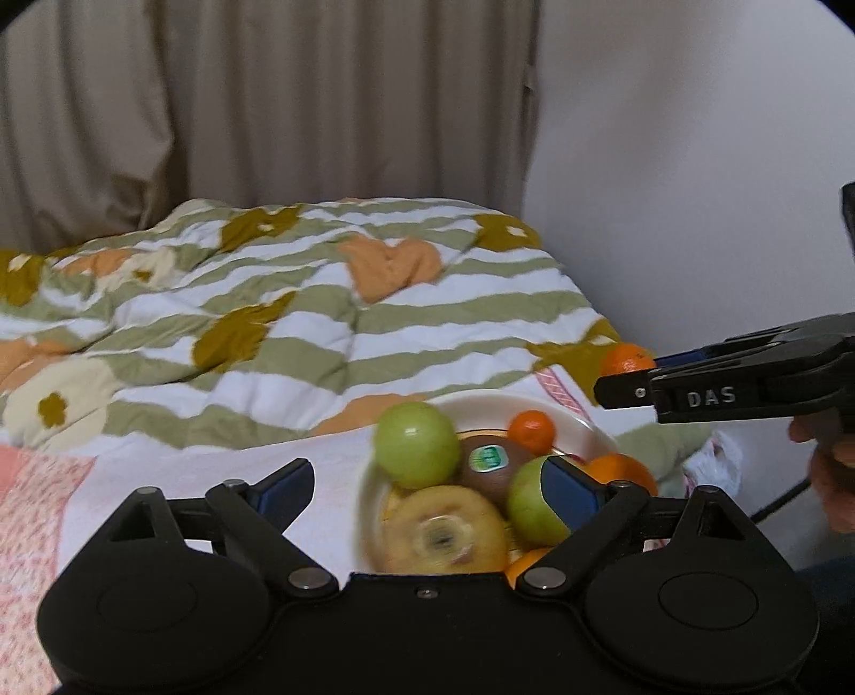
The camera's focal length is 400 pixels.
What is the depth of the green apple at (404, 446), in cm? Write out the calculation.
True size: about 5.1 cm
Edge pixels: (374, 449), (459, 441)
Size in the image = sqrt((459 - 374)^2 + (449 - 441)^2) = 85 px
Depth = focal length * true size / size in the image = 400 * 5.1 / 85 = 24.0 cm
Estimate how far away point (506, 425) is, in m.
0.30
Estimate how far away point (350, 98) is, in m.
0.96
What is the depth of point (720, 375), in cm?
11.7
